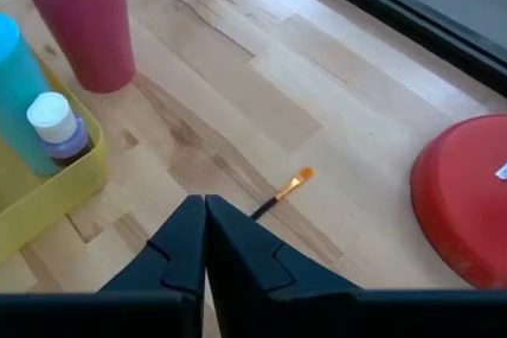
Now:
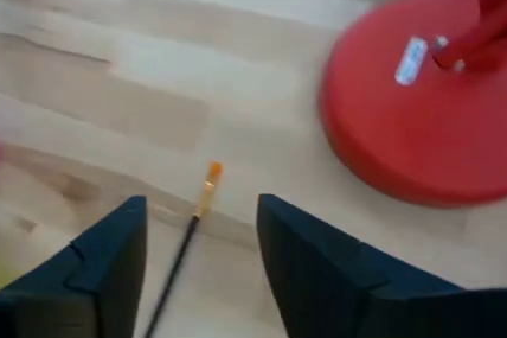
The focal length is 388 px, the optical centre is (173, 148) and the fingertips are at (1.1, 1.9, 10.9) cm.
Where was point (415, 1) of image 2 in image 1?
out of view
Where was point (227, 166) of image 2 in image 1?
[316, 175]
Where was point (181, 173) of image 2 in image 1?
[276, 163]
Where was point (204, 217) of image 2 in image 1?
[280, 203]
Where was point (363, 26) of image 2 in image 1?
[481, 124]
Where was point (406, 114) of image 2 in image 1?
[493, 203]
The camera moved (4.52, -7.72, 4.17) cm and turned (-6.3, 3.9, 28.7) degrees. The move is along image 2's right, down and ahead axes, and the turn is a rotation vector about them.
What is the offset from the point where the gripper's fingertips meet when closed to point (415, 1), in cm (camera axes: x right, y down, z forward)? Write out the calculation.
In image 1: out of view, so can't triangulate
Depth by eye ≈ 25.7 cm
Right of the camera ≈ 16.2 cm
Down from the camera ≈ -9.9 cm
From the fingertips = (right, down, depth) - fingertips = (16.2, -9.9, 25.7) - (1.1, 1.9, 10.9) = (15.1, -11.8, 14.8) cm
If I closed now, would that point be between the fingertips? no
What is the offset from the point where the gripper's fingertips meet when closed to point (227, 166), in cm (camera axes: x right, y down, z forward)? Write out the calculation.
In image 1: (316, 175)
Lens distortion: small
With the camera's turn undone = (316, 175) rotated by (6.3, -3.9, -28.7) degrees = (274, 69)
Parallax in y = 69 - 166 = -97 px
Pixels from centre = 69 - 148 = -79 px
Depth = (focal length * move down - pixels from centre * move ahead) / parallax = (388 * (-7.72) - (-79) * 4.17) / (-97) = (-2995.36 - (-329.43)) / (-97) = -2665.93 / (-97) = 27.5 cm
Right of the camera = (x - centre x) * depth / focal length = (227 - 173) * 27.5 / 388 = 3.8 cm
Down from the camera = (y - centre y) * depth / focal length = (166 - 148) * 27.5 / 388 = 1.3 cm
From the fingertips = (right, down, depth) - fingertips = (3.8, 1.3, 27.5) - (1.1, 1.9, 10.9) = (2.7, -0.6, 16.6) cm
If I closed now, would that point be between the fingertips? no
